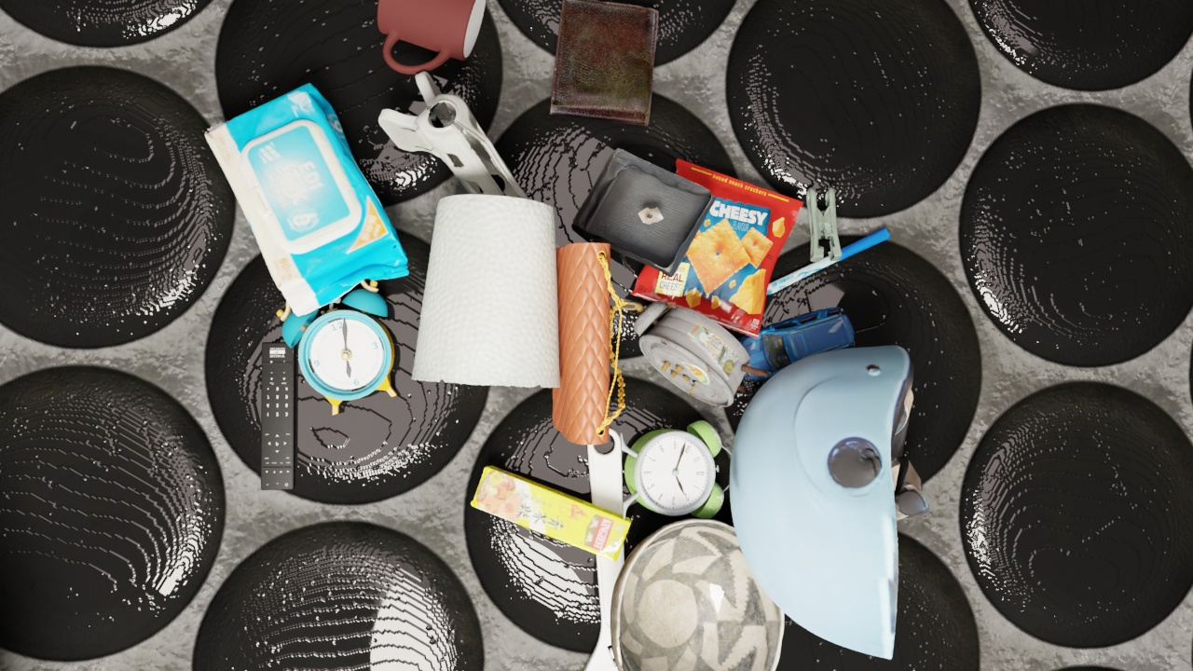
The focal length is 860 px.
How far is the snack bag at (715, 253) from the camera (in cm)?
83.3
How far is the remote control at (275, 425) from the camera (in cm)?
81.1
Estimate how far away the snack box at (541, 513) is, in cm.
80.9
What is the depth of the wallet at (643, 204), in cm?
82.1
